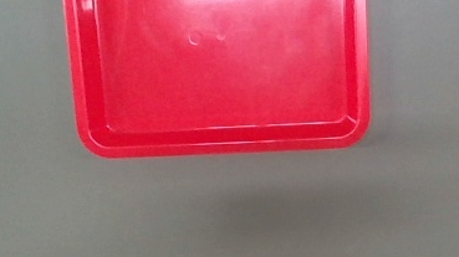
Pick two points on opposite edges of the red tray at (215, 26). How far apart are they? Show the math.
Actual size ≈ 32.7 cm
Edge pixels: (68, 39), (365, 26)
Size in pixels = √((365 - 68)² + (39 - 26)²) = 297 px
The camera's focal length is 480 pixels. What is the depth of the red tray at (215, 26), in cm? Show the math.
Depth = focal length × actual size / size in pixels = 480 × 32.7 / 297 = 52.8 cm
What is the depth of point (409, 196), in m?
0.583
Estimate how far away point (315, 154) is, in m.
0.576
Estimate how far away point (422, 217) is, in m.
0.587
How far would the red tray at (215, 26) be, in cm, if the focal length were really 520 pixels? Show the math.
Depth = focal length × actual size / size in pixels = 520 × 32.7 / 297 = 57.3 cm
